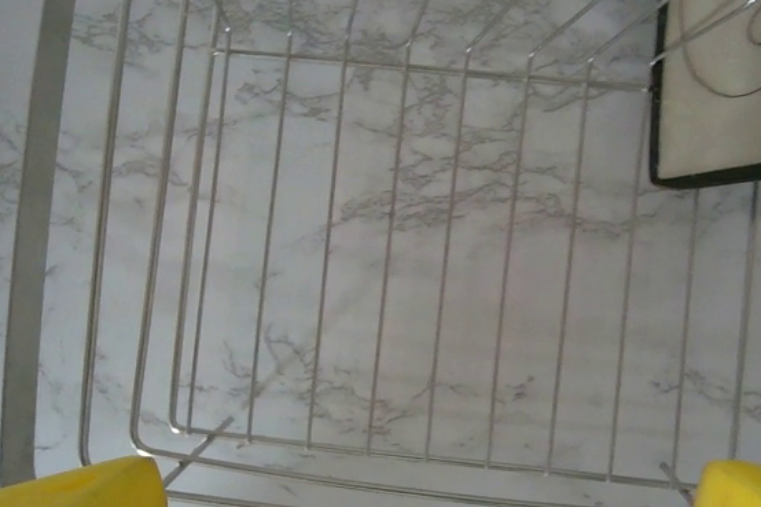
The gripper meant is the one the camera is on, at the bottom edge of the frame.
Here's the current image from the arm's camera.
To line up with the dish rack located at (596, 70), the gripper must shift right.
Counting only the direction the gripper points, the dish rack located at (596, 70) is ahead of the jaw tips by 245 millimetres.
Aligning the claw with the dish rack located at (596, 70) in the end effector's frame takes 89 millimetres right and 52 millimetres up.
